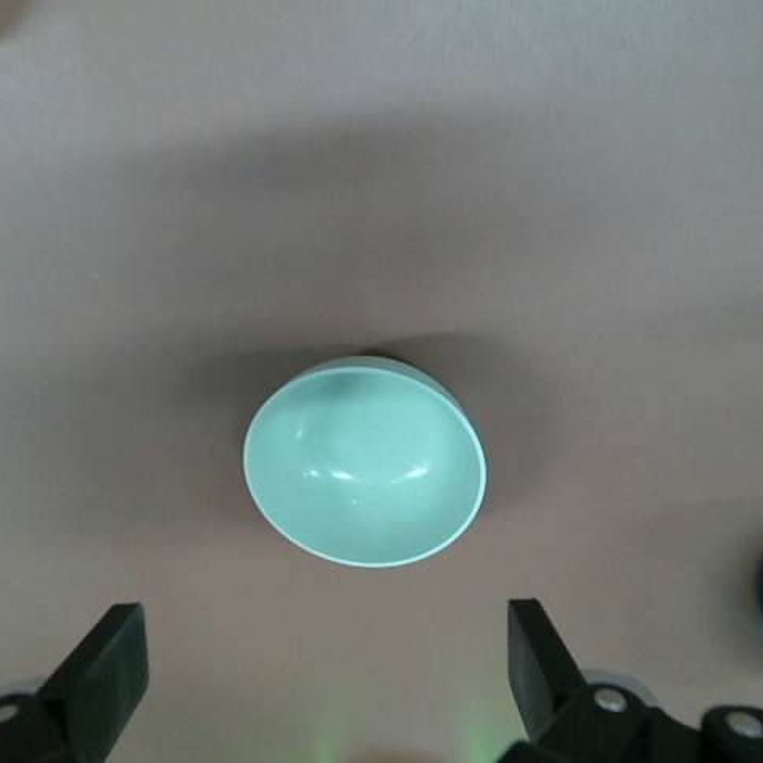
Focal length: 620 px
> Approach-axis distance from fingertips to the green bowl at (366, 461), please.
Around 22.7 centimeters to go.
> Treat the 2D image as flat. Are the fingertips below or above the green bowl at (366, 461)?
In the 2D image, the fingertips are below the green bowl at (366, 461).
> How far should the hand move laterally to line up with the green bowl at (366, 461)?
My estimate is 1.1 centimeters right.
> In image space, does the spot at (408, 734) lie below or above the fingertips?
In the image, the spot at (408, 734) is below the fingertips.
